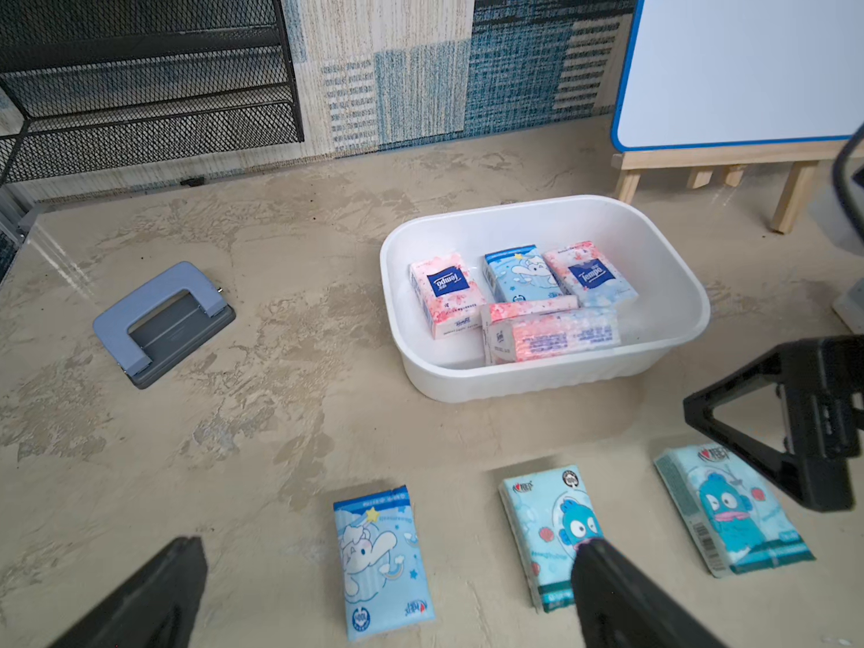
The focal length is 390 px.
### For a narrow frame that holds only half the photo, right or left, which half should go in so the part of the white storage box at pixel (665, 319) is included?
Right.

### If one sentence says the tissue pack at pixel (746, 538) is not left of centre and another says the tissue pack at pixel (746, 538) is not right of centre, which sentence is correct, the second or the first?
The first.

